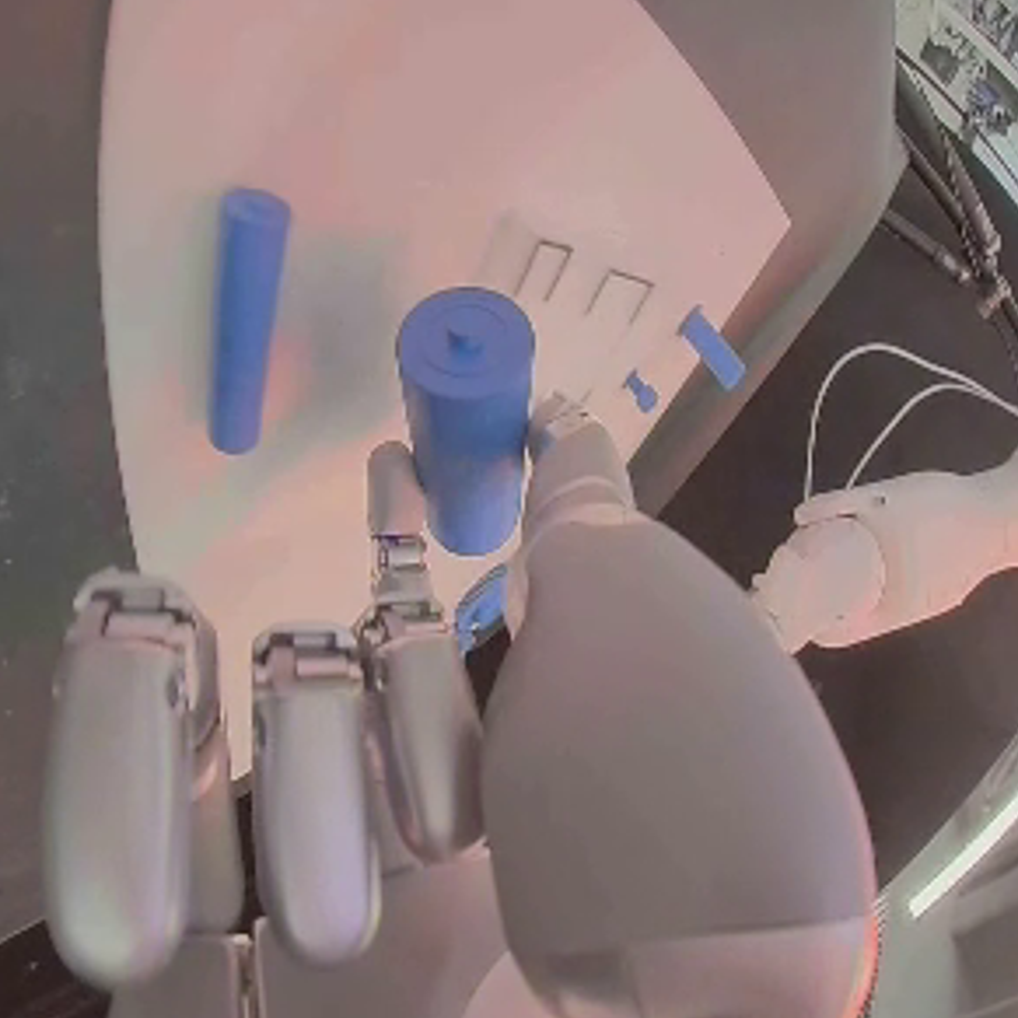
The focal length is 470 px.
At its longest, the blue rod at (250, 320) measures roughly 2 inches.
